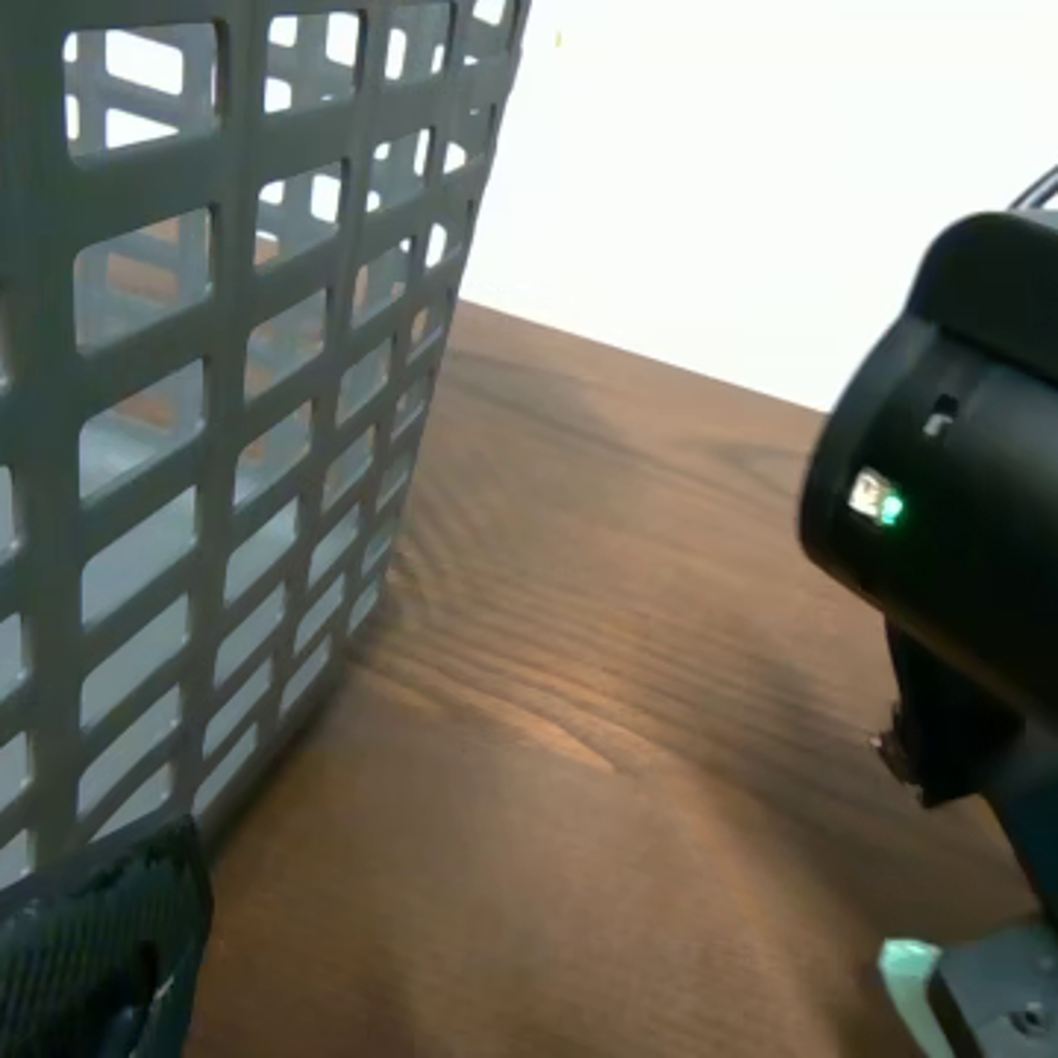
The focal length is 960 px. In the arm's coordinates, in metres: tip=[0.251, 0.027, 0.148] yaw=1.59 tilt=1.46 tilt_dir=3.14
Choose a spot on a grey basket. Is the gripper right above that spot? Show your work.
Grey basket: pixel (92, 218)
Going straight down, the gripper lands: below the image
Error right in the image ≈ -0.074 m
Error up in the image ≈ 0.047 m
Image right, in the arm's axes = (cos(yaw), sin(yaw)) = (cos(1.59), sin(1.59)) = (-0.019, 1.000)
Image up, in the arm's axes = (-sin(yaw), cos(yaw)) = (-1.000, -0.019)
Move = error right * image right + error up * image up = -0.074 * (-0.019, 1.000) + 0.047 * (-1.000, -0.019) = (-0.046, -0.075) m
Target = tip + move = (0.251, 0.027) + (-0.046, -0.075) = (0.205, -0.048) m
Distance to move = sqrt((-0.046)^2 + (-0.075)^2) = 0.088 m
Lined up (within 0.02 m)? 0.088 >= 0.02, so no
